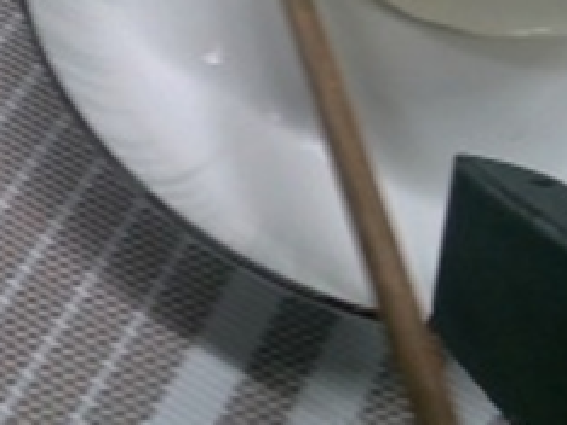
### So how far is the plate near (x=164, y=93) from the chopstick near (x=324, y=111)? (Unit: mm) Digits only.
34

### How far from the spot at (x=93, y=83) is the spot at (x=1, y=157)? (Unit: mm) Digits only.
30

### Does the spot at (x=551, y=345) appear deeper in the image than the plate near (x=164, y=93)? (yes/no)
No

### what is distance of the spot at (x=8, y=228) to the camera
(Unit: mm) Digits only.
156

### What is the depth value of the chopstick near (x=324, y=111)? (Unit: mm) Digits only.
166

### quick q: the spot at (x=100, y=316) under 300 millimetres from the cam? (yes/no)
Yes

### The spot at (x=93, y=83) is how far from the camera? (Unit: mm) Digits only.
150

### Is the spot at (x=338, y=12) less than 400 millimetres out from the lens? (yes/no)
Yes

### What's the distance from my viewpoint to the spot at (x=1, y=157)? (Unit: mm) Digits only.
162

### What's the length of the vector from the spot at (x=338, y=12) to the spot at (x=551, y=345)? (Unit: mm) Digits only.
114

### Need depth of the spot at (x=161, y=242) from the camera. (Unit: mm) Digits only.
162

